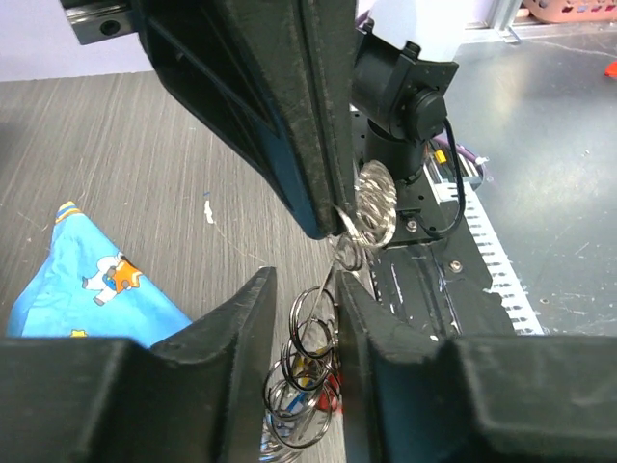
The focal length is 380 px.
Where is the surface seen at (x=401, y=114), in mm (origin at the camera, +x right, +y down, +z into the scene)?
(75, -96, 305)

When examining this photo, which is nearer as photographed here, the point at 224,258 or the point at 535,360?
the point at 535,360

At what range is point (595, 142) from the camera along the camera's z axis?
1.449 feet

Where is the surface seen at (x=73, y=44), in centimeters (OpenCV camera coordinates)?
(-34.4, -27.6, 54.8)

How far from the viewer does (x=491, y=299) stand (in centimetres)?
32.6

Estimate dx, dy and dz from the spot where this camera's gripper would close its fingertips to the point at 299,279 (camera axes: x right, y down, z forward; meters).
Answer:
(-0.006, 0.025, 0.195)

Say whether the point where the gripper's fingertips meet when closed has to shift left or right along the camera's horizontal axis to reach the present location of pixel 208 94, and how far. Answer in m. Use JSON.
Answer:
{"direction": "left", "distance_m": 0.031}

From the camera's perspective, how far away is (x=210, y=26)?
0.105m

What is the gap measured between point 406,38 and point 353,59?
214 mm

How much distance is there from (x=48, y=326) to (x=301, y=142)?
0.943 ft

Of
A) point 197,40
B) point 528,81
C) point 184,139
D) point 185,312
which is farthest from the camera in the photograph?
point 528,81

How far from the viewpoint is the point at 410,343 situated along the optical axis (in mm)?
76

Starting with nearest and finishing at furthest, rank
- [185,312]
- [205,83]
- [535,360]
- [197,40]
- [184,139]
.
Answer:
[535,360], [197,40], [205,83], [185,312], [184,139]

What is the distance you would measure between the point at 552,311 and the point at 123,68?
2.038ft

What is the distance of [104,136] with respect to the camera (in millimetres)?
469

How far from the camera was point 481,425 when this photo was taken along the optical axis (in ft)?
0.100

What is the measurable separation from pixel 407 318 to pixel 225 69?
269 millimetres

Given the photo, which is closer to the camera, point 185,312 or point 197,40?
point 197,40

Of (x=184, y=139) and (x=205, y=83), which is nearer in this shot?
(x=205, y=83)

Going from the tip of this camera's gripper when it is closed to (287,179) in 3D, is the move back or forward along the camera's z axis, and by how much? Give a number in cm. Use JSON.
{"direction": "back", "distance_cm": 3.7}

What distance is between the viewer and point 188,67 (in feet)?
0.405

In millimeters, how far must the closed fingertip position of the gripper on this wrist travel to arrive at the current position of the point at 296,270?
202

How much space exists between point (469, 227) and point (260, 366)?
1.071 ft

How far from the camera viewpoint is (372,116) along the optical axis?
1.051ft

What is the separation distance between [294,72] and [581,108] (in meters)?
0.540

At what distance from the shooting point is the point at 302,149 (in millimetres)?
98

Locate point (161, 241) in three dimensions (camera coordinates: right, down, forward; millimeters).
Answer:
(-145, 8, 372)
